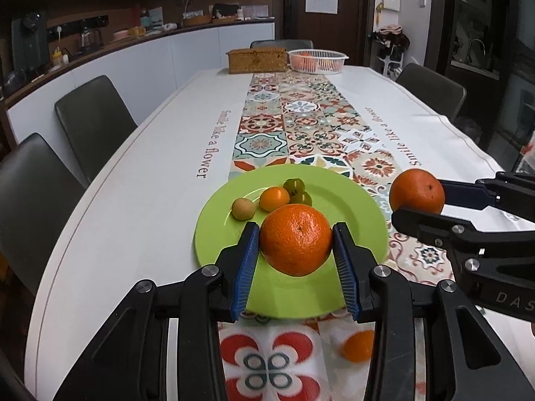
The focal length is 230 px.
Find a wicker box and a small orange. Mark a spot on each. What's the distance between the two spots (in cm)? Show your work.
Wicker box: at (260, 60), depth ≈ 87.5 cm
Small orange: at (274, 198), depth ≈ 27.0 cm
Difference across the image ≈ 50.7 cm
Depth difference = 87.5 − 27.0 = 60.5 cm
Distance = √(difference across the image² + depth difference²) = √(50.7² + 60.5²) = 78.9 cm
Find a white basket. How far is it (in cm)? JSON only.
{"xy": [315, 62], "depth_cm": 85.0}
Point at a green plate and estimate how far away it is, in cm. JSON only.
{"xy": [278, 295], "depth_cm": 18.7}
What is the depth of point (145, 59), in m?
1.133
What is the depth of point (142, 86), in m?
1.142
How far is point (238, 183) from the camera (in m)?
0.303
